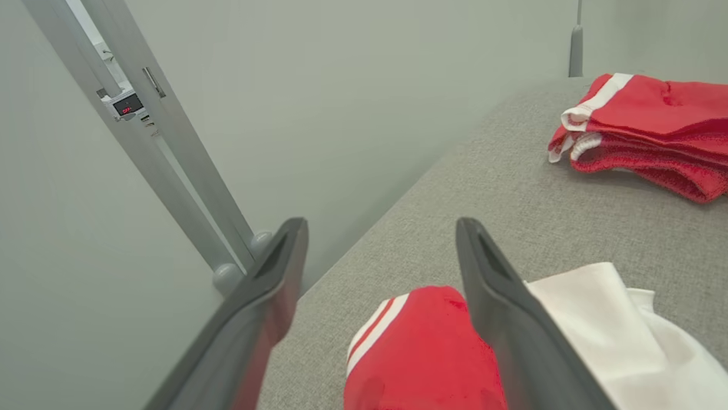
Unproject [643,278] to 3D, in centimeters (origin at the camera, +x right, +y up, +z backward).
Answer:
(17.3, -4.6, -22.5)

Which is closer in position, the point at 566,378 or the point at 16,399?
the point at 566,378

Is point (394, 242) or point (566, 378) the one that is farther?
point (394, 242)

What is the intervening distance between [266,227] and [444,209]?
31.8cm

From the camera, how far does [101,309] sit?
1.398 feet

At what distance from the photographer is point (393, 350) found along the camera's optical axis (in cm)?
18.3

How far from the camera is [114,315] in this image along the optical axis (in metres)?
0.439

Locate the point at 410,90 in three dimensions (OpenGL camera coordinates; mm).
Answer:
(88, 218, -715)

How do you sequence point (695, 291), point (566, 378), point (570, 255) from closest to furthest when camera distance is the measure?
1. point (566, 378)
2. point (695, 291)
3. point (570, 255)

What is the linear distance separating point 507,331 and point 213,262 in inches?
19.93

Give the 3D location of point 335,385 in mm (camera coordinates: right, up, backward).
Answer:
(-17, -107, -222)

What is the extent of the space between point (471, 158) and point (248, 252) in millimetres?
345

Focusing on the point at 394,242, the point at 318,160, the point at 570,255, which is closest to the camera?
the point at 570,255

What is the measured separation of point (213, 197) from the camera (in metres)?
0.499

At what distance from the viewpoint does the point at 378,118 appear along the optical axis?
0.675m

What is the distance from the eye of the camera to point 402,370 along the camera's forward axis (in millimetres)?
171

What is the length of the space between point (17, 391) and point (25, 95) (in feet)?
1.018

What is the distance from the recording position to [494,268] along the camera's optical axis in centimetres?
8.6

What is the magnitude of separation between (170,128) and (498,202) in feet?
1.213

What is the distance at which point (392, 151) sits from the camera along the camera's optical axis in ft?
2.387

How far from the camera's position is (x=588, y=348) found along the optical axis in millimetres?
175

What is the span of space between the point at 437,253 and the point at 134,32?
0.379 m

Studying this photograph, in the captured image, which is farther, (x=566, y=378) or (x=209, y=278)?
(x=209, y=278)
